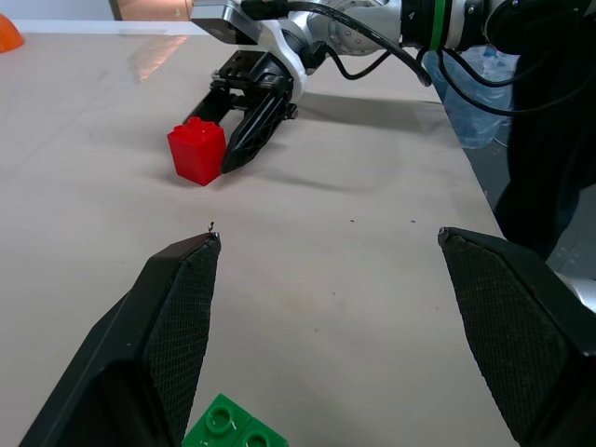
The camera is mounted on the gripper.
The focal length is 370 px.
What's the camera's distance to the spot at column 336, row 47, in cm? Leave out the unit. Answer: 35.1
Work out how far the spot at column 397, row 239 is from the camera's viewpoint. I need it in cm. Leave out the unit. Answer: 24.5
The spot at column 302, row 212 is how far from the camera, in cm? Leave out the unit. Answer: 26.6
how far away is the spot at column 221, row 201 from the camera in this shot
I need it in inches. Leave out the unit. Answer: 10.9
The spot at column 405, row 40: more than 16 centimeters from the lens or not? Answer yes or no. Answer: yes
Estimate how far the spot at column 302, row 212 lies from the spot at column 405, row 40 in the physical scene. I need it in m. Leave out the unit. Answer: 0.203
